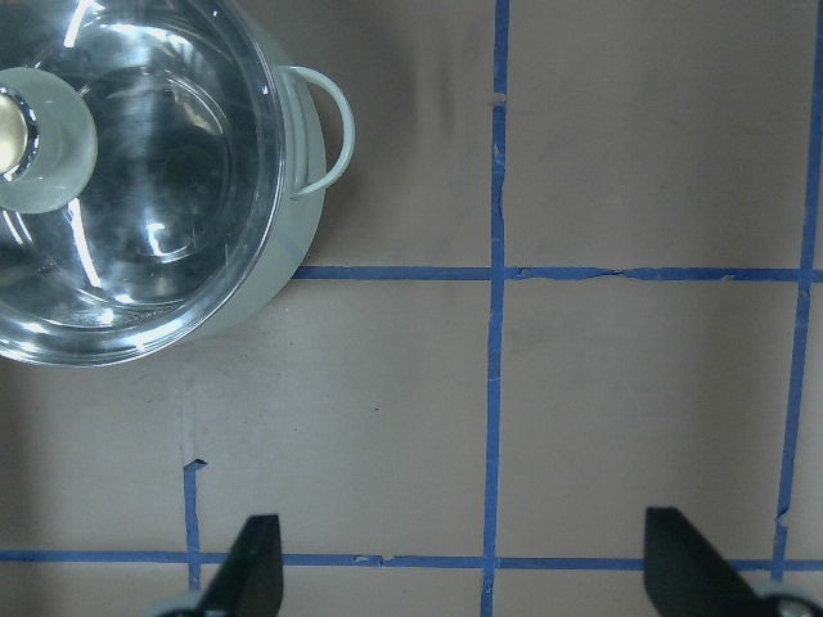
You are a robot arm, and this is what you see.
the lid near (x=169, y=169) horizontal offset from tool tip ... Left: 7 in
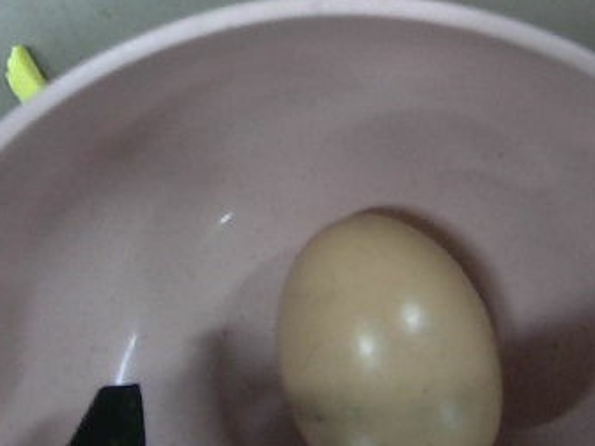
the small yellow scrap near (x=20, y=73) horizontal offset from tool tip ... Left: 3 in
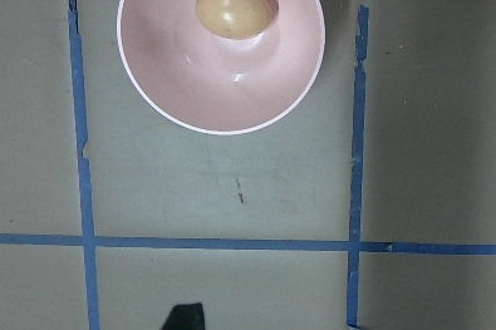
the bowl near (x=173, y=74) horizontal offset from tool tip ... Left: 6 in
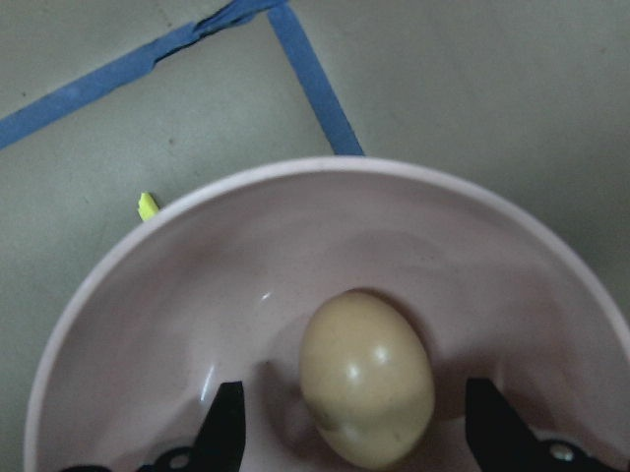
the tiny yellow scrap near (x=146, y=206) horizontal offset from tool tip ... Left: 3 in
